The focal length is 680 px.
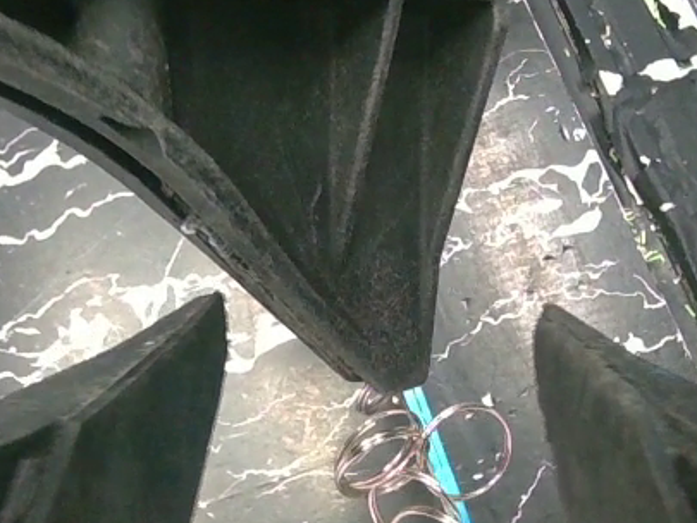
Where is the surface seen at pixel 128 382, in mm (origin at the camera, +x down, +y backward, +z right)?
(17, -96, -30)

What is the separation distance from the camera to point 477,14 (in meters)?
0.111

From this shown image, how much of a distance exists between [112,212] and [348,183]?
10.70 inches

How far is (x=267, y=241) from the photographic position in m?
0.104

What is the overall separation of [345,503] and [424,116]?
235 mm

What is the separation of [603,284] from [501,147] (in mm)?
85

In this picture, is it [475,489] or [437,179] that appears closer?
[437,179]

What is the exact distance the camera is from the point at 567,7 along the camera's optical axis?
355 mm

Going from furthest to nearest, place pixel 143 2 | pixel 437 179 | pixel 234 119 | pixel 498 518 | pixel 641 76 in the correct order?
pixel 641 76, pixel 498 518, pixel 437 179, pixel 234 119, pixel 143 2

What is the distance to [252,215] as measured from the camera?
0.329ft

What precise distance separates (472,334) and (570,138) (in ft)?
0.369

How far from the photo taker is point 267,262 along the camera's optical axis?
0.107 metres

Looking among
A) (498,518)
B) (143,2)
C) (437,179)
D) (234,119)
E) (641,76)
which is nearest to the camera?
(143,2)

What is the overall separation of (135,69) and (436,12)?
0.188 feet

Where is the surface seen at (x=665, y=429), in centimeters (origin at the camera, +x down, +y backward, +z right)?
(2.0, -7.7, 3.7)

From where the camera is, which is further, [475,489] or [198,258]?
[198,258]

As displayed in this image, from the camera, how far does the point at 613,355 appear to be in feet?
0.351

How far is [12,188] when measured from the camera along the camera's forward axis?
0.364 metres

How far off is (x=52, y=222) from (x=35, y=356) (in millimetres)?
69

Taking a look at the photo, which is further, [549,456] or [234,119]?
[549,456]

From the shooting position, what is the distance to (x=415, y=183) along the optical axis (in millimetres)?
126

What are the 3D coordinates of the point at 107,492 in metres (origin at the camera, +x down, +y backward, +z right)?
(0.028, -0.086, -0.030)

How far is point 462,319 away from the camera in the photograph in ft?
1.065
